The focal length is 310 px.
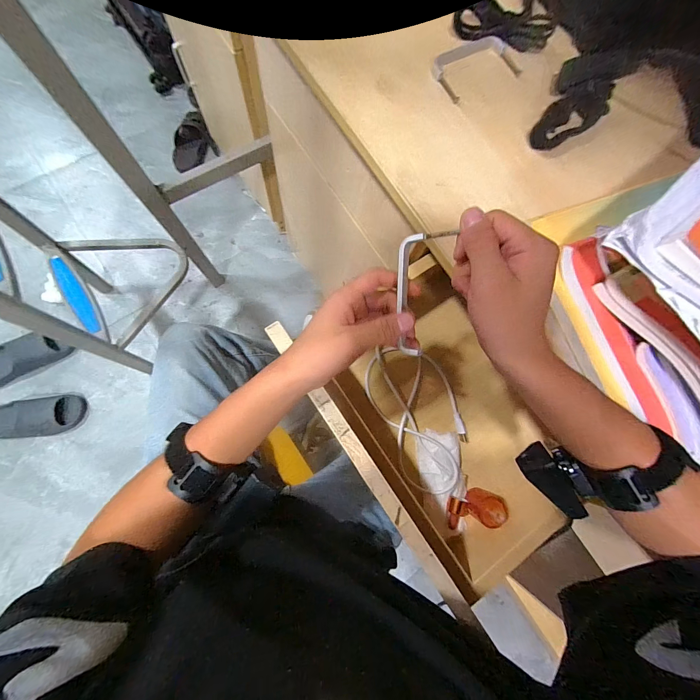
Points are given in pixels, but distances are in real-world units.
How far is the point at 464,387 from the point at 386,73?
1.324 feet

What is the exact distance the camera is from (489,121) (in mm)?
352

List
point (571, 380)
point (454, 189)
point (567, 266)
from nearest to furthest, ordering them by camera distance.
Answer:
point (571, 380)
point (567, 266)
point (454, 189)

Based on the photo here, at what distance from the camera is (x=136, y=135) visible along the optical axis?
1.05m

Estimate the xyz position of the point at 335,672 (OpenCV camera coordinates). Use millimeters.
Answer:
(-9, 199, 189)

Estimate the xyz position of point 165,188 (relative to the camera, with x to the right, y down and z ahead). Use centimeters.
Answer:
(-37.3, -32.7, 62.0)

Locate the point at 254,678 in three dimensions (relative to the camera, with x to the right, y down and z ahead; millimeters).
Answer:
(-57, 197, 183)

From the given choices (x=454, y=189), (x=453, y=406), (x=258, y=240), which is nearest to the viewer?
(x=454, y=189)

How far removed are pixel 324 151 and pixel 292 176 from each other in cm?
20.6

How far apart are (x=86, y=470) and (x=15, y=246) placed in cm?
67.0

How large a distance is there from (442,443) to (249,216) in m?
1.02

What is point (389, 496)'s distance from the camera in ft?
0.98

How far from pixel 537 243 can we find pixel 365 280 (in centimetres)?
12.9

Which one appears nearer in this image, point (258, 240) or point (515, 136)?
point (515, 136)

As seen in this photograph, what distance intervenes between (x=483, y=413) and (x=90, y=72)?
1672 millimetres

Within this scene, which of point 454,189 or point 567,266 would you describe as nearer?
point 567,266

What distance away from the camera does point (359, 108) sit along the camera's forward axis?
335 millimetres

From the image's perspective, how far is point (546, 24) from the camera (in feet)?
1.19

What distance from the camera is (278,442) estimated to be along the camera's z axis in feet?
1.94

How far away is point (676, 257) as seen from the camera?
22.3cm

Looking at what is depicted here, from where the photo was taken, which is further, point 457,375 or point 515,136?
point 457,375

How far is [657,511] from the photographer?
0.766 ft

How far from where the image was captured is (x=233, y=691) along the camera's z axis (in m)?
0.17
